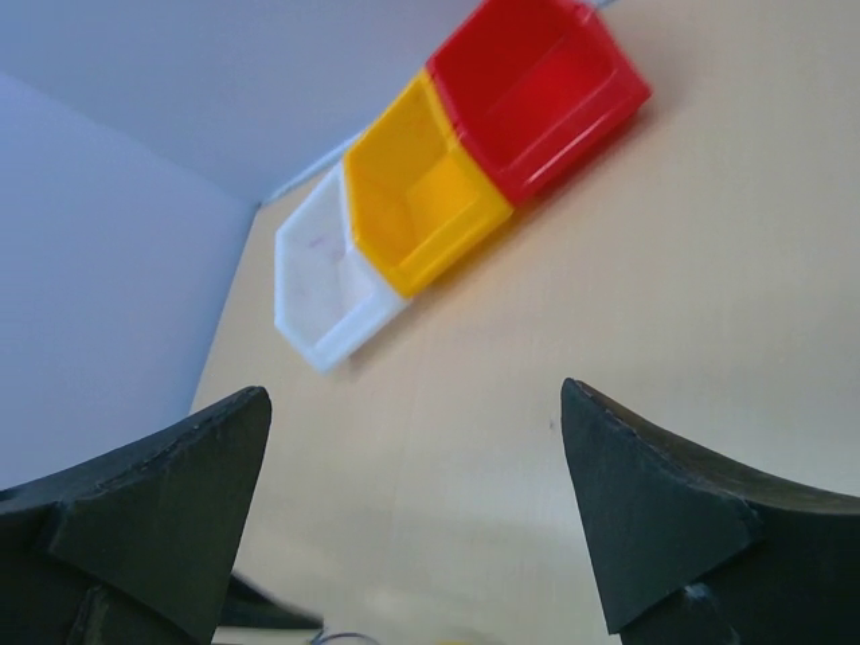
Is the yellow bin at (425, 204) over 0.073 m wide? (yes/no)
yes
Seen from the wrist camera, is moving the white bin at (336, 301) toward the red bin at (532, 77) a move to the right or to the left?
right
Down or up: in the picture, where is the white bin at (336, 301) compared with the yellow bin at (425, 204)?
down
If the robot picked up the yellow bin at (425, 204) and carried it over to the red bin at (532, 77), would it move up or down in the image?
up
